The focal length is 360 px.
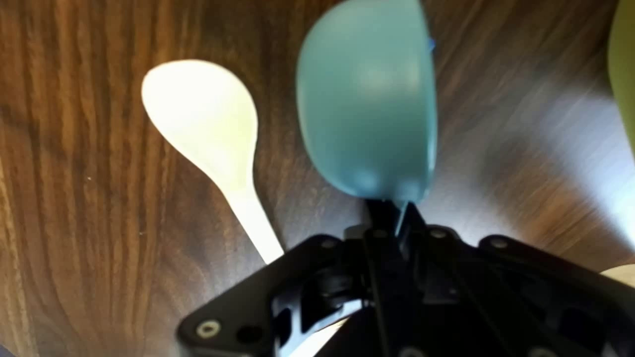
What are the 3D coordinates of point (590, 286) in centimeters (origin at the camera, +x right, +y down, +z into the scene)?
(7.3, 2.9, 9.9)

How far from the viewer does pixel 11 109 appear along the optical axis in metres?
0.132

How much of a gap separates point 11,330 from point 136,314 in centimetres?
7.7

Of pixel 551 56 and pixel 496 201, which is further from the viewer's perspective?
pixel 496 201

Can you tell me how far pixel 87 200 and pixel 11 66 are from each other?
0.204 ft

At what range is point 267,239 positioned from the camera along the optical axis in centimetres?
18.0

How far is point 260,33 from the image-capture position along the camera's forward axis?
4.82 inches

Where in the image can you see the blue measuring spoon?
(367,99)

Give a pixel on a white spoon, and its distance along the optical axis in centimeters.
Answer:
(204, 109), 12.9 centimeters

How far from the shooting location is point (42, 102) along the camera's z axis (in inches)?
5.18

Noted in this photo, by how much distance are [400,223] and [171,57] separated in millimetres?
104

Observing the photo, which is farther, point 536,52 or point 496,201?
point 496,201

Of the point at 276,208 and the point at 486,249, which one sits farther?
the point at 276,208

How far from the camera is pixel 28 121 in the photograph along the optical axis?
0.136 metres

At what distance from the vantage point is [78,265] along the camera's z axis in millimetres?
191

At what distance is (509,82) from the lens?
0.143 meters

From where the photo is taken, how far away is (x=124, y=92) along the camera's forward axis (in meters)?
0.132

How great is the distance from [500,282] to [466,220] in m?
0.106

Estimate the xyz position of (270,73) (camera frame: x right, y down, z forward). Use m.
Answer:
(-0.018, -0.039, 0.132)
